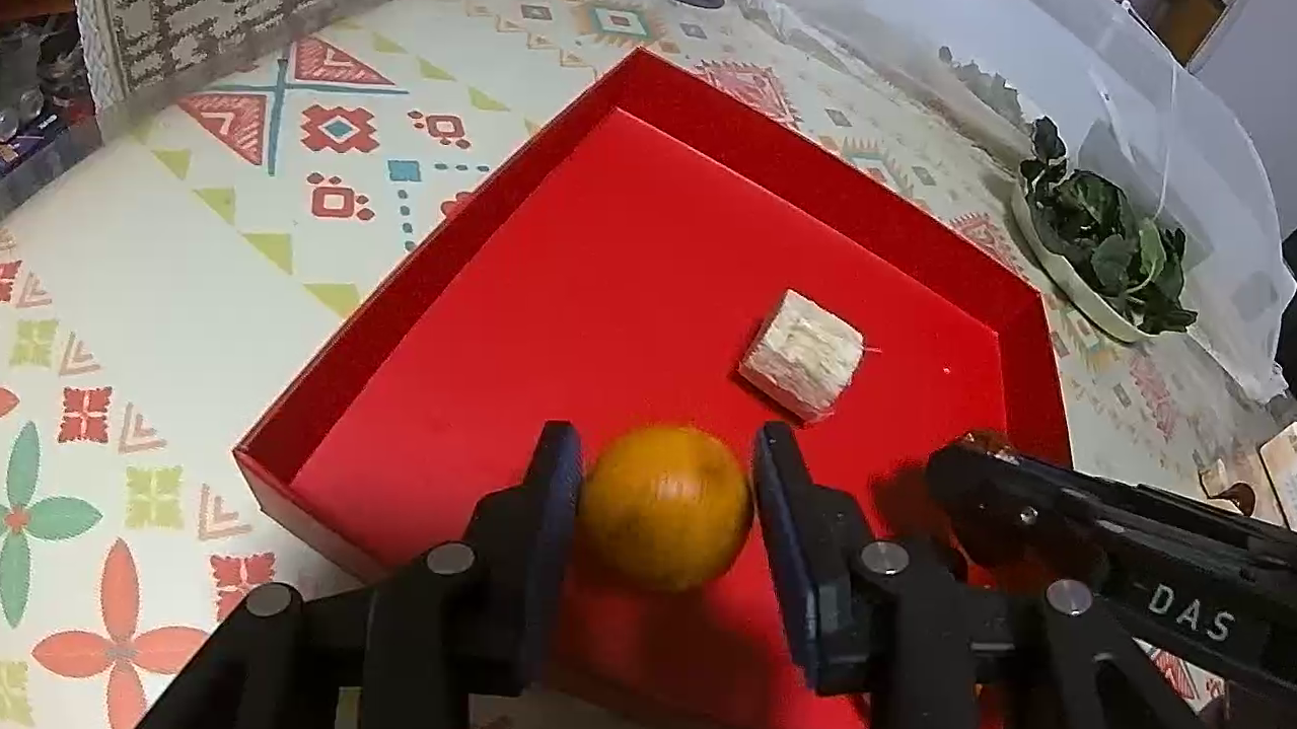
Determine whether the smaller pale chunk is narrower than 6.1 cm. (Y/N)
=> Y
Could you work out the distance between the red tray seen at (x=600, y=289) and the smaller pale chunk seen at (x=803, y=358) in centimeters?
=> 7 cm or so.
